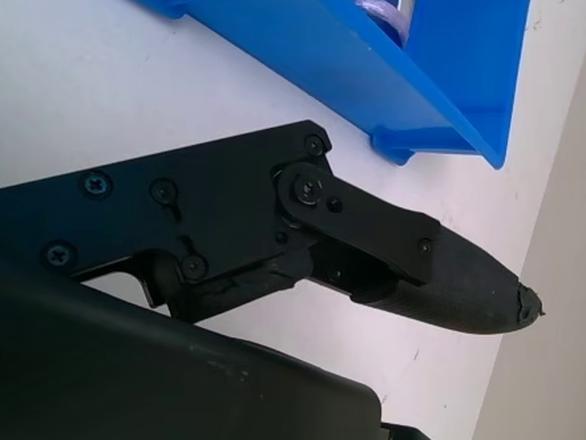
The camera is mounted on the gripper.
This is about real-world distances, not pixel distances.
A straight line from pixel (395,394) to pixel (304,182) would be 0.31 meters long.
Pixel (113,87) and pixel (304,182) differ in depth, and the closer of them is pixel (304,182).
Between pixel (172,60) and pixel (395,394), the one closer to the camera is pixel (172,60).
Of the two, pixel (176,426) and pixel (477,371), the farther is pixel (477,371).
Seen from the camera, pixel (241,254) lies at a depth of 0.08 meters.
